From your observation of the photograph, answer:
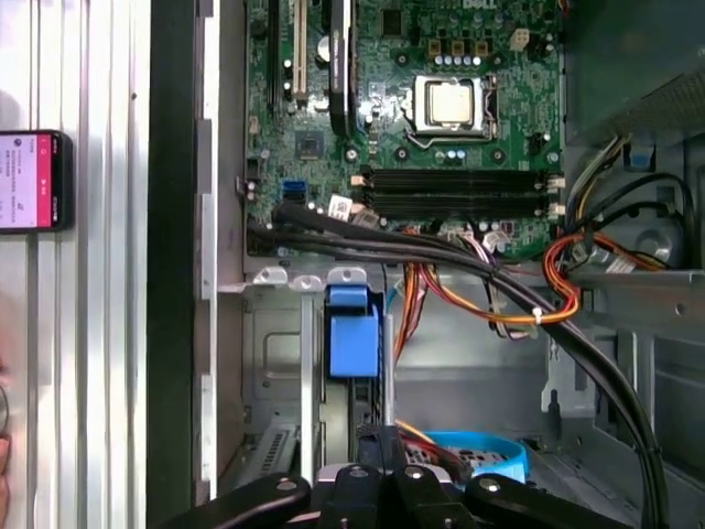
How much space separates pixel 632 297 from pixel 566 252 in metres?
0.075

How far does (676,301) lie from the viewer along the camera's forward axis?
220 mm

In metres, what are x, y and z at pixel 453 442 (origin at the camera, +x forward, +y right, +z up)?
(0.235, 0.054, -0.094)

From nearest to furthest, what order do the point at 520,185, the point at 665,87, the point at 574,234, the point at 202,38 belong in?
the point at 202,38 < the point at 665,87 < the point at 574,234 < the point at 520,185

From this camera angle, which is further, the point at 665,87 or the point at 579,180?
the point at 579,180

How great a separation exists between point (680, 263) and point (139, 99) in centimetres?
45.5

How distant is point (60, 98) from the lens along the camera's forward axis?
0.349 metres

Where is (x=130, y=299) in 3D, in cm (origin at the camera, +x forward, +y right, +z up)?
(34.9, -17.9, -2.4)

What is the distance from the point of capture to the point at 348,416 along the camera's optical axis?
197mm

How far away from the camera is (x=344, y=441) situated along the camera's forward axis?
196mm

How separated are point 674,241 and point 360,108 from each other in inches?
10.72

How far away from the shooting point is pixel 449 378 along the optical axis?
349mm

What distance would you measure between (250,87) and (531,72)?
22.0cm

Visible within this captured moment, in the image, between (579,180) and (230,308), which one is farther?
(579,180)

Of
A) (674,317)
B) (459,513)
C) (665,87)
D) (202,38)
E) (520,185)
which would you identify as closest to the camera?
(459,513)

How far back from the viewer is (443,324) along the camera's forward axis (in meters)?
0.351

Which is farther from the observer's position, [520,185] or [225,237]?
[520,185]

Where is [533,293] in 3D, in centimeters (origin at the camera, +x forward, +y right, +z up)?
(26.5, 11.0, -1.4)

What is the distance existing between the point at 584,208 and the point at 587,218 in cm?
1.3

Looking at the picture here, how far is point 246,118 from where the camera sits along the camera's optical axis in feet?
1.112

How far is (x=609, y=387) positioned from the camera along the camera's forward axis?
0.765 ft

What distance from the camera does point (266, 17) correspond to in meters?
0.334

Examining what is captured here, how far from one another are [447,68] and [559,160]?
0.112 meters
